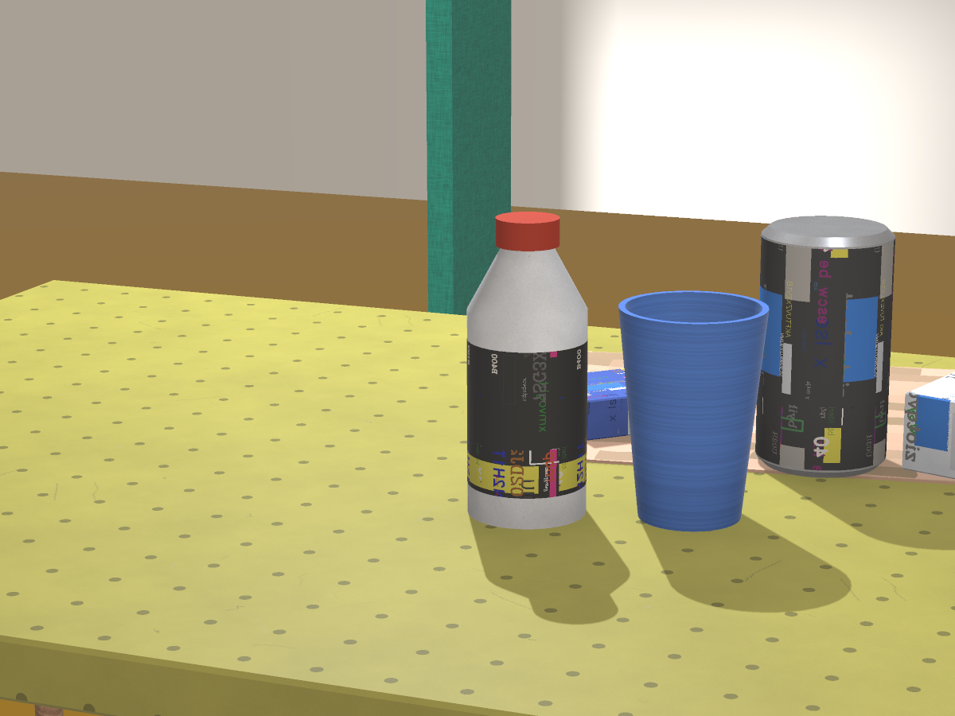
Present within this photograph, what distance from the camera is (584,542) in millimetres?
1058

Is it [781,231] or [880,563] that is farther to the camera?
[781,231]

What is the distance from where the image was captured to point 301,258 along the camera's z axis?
5451 mm

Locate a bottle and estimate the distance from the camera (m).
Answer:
(527, 383), 1.059 m

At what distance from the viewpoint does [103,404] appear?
4.245ft

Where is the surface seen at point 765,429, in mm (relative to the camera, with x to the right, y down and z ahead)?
(145, 36, 1159)

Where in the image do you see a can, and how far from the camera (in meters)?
(825, 345), 1.129 meters

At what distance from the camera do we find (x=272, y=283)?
518.6 cm

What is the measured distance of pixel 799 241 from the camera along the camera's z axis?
1123mm

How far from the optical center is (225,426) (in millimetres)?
1250

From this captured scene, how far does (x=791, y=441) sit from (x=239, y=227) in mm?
4760

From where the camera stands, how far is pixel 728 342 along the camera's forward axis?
104.3cm

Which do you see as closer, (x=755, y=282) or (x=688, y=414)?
(x=688, y=414)

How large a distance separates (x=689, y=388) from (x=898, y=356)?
38.2 cm

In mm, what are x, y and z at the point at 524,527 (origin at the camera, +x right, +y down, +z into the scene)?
(22, 79, 1076)

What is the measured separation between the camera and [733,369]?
1.049 metres

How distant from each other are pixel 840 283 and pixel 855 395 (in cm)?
5.8

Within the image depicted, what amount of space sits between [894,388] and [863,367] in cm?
18.9

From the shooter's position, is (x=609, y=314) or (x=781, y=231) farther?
(x=609, y=314)
